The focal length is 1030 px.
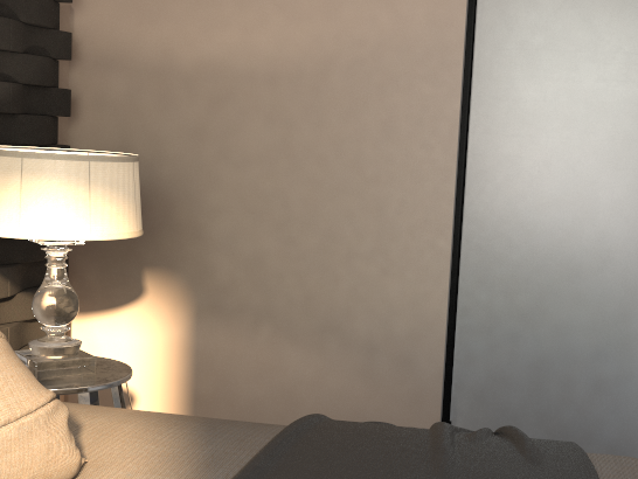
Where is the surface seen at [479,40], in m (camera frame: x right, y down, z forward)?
(0.58, -0.72, 3.70)

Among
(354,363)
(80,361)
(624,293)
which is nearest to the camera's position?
(80,361)

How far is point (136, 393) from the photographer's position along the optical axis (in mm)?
4106

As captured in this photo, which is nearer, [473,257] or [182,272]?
[473,257]

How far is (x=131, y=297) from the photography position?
4.07 metres

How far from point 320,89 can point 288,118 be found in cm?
16

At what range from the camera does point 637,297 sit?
3620 millimetres

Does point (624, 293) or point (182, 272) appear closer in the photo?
point (624, 293)

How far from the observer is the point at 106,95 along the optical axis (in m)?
4.03

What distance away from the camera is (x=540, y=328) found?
12.2ft

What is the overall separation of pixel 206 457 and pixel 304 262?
6.71 feet

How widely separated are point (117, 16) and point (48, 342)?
146cm

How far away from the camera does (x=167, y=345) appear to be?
160 inches

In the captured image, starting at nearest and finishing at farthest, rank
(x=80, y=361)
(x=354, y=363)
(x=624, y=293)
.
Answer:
1. (x=80, y=361)
2. (x=624, y=293)
3. (x=354, y=363)

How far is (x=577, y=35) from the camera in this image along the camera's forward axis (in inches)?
142

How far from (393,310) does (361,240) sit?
11.2 inches

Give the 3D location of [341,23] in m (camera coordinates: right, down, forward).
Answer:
(0.09, -0.78, 3.77)

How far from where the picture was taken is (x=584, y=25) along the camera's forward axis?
11.8ft

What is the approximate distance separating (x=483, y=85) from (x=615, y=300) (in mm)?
920

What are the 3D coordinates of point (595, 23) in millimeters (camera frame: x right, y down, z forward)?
(978, -770, 3581)

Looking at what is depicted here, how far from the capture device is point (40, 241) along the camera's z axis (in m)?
3.00

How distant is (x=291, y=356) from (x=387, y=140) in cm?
89
